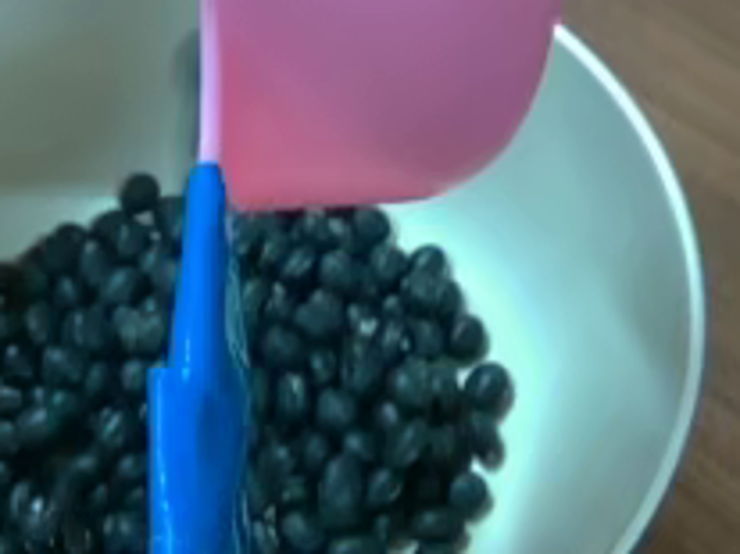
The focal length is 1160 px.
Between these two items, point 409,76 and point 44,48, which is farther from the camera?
point 44,48

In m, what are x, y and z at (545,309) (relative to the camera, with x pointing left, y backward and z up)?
(-0.036, -0.250, -0.007)

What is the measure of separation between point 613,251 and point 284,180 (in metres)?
0.111

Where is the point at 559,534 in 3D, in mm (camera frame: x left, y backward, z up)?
(-33, -214, -47)

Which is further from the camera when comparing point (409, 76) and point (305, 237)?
point (305, 237)

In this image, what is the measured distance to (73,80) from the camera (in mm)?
257

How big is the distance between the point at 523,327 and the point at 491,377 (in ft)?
0.045

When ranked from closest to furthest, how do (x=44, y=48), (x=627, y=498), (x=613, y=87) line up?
(x=627, y=498) < (x=613, y=87) < (x=44, y=48)

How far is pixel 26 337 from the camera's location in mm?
248

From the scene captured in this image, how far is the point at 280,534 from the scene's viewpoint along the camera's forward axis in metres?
0.231

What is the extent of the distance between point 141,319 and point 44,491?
0.041 metres

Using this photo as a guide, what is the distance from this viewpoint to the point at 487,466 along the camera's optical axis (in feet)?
0.804

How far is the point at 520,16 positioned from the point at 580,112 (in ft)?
0.345

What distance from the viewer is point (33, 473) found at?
0.235 metres

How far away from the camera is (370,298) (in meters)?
0.257

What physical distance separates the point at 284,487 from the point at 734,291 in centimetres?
14.2

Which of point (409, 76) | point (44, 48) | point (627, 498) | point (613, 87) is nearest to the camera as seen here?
point (409, 76)

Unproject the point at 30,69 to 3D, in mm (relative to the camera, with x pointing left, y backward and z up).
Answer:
(75, -249, 46)

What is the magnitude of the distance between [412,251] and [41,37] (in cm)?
9.6

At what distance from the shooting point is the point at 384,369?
0.244m

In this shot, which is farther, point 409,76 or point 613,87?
point 613,87

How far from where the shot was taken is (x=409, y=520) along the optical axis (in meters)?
0.236

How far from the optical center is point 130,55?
0.851ft
